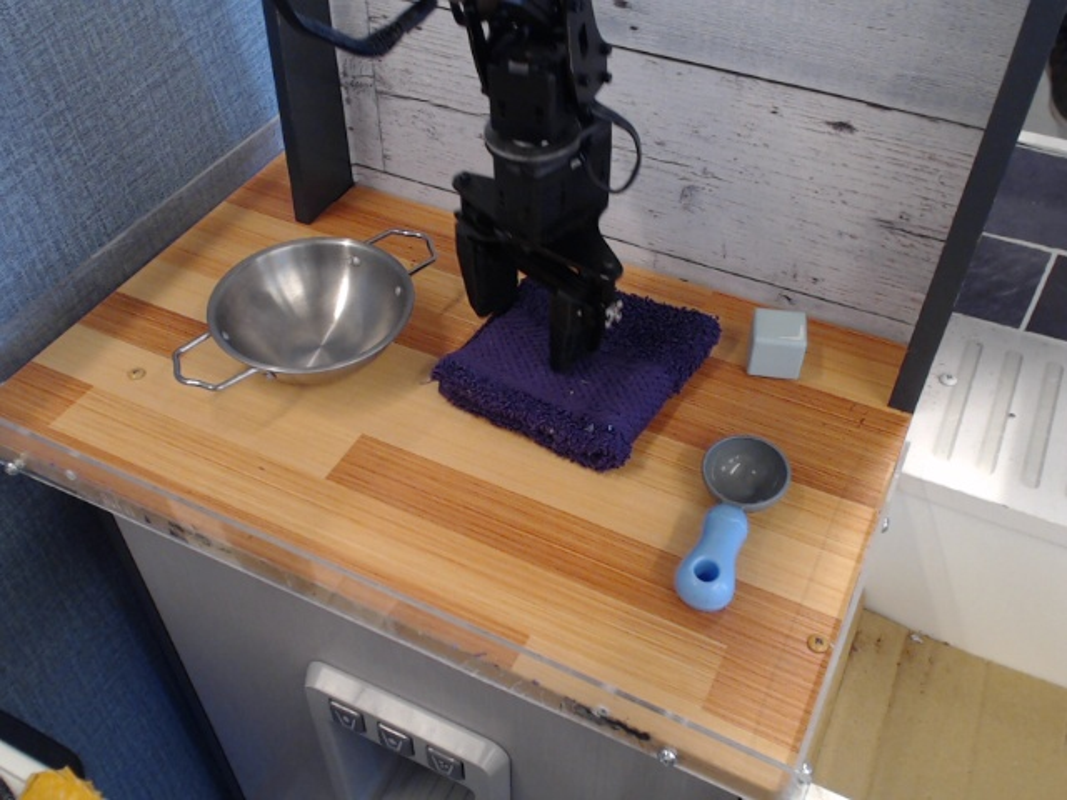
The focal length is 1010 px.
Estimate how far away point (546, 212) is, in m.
0.43
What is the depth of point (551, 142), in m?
0.40
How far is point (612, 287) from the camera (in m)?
0.45
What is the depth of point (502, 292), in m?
0.51
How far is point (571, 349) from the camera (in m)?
0.46
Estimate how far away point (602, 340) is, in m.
0.47
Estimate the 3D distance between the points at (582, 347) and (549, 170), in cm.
9.2
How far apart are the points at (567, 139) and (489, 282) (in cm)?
10.3
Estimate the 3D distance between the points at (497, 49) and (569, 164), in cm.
5.5
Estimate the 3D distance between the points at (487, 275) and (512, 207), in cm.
6.1
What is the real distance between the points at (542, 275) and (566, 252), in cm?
2.7
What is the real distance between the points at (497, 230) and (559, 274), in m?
0.04
